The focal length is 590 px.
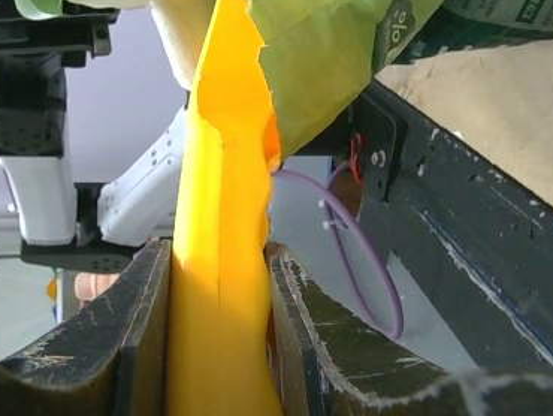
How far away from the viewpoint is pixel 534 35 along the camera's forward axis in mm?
248

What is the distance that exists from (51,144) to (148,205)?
0.485 feet

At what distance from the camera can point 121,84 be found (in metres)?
0.779

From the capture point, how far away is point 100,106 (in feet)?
2.580

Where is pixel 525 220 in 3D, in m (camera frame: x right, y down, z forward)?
(0.133, 0.007, 0.326)

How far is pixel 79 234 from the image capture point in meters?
0.627

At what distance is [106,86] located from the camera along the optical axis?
774 mm

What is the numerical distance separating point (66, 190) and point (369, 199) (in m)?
0.277

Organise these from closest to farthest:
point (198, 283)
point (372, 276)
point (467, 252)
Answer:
point (198, 283)
point (467, 252)
point (372, 276)

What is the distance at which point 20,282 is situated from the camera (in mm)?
3709

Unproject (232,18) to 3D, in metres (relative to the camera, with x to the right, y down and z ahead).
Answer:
(-0.013, -0.055, 0.169)

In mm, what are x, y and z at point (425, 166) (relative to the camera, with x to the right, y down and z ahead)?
(105, -30, 427)

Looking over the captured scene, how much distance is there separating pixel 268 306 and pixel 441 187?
0.306 metres

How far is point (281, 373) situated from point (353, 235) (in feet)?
1.463

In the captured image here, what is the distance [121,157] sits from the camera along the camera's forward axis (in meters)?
0.829

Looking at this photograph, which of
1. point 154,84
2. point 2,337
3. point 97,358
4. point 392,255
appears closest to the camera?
point 97,358

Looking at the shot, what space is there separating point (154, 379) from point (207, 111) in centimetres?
7.5

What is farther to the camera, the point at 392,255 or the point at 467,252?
the point at 392,255

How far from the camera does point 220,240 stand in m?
0.132

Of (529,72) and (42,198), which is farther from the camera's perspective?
(42,198)

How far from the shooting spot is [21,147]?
444 mm

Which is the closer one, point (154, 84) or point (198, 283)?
point (198, 283)

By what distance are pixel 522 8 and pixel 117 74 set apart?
628mm
